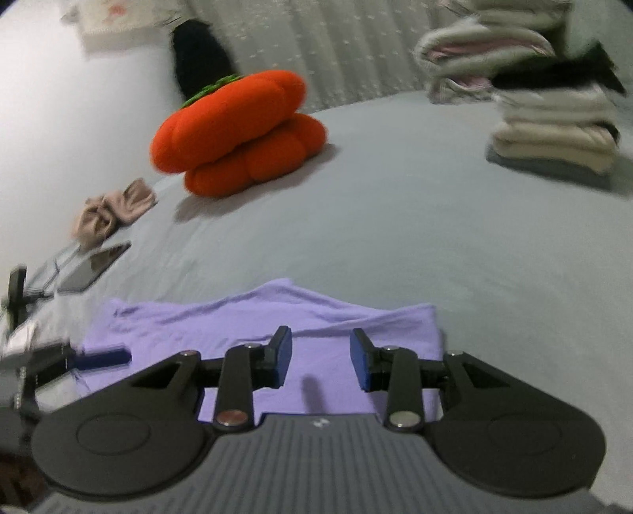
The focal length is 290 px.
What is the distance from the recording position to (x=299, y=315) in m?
0.24

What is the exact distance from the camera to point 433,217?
0.30 metres

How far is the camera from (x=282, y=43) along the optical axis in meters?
2.01

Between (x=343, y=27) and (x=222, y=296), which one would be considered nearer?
(x=222, y=296)

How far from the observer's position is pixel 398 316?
0.17 meters

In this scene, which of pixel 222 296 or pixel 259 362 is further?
pixel 222 296

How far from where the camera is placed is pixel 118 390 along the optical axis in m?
0.06

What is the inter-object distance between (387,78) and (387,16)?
56.9cm

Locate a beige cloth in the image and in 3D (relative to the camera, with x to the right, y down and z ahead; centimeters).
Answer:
(112, 213), at (-66.1, -15.5, 76.7)

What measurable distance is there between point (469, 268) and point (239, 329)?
0.20 metres

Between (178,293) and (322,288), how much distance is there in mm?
192

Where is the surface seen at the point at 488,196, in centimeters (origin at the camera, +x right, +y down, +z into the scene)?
(19.9, -7.7, 30.2)

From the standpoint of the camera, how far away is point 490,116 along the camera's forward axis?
22.72 inches

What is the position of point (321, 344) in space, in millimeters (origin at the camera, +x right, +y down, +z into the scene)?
(1, 59, 204)

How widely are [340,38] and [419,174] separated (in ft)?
7.31

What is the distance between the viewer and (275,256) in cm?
33.6

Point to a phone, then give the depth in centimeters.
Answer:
(94, 267), 55.0 centimeters

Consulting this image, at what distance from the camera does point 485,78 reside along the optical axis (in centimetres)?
72.4

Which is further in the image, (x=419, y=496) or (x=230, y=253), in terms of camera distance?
(x=230, y=253)
